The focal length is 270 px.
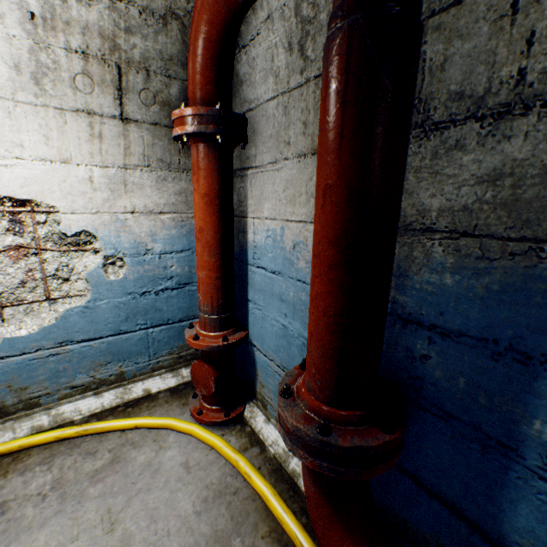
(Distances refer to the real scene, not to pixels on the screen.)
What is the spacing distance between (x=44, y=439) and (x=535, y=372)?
277cm

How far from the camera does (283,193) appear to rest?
1.59m

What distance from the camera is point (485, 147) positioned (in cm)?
80

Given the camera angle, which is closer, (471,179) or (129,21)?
(471,179)

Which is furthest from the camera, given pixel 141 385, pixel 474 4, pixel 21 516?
pixel 141 385

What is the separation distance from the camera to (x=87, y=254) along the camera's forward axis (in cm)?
204

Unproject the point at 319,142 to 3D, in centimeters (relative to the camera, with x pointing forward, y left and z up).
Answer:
(87, -15, 42)

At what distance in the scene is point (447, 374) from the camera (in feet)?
3.16

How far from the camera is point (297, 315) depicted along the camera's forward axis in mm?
1627

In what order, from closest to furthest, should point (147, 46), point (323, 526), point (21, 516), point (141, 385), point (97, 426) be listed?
point (323, 526)
point (21, 516)
point (147, 46)
point (97, 426)
point (141, 385)

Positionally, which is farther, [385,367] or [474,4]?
[385,367]

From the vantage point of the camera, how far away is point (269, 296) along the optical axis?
6.06 feet

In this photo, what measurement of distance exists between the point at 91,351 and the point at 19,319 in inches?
20.7

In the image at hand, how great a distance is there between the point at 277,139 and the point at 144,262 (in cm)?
147

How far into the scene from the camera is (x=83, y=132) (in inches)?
73.7

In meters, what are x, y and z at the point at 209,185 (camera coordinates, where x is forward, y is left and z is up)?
(1.77, 0.41, 0.57)

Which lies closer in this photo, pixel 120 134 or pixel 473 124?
pixel 473 124

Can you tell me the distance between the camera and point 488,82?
0.77m

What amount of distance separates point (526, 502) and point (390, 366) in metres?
0.52

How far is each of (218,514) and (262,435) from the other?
0.55 meters

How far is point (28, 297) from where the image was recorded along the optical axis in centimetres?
189

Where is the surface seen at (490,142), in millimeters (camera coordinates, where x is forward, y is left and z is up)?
(789, -625, 379)

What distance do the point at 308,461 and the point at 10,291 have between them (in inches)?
84.6
